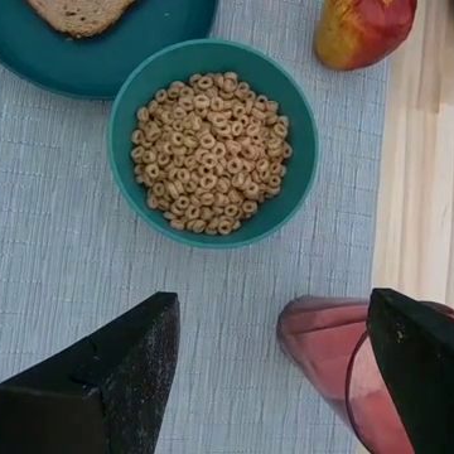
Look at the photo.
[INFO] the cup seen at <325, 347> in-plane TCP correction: 4.1 cm to the right / 9.4 cm down.
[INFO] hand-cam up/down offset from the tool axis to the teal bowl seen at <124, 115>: 2.9 cm up.
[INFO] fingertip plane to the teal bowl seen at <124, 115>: 21.0 cm.
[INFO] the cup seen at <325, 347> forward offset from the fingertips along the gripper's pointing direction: 10.7 cm.
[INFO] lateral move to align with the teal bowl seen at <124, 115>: 9.3 cm to the left.
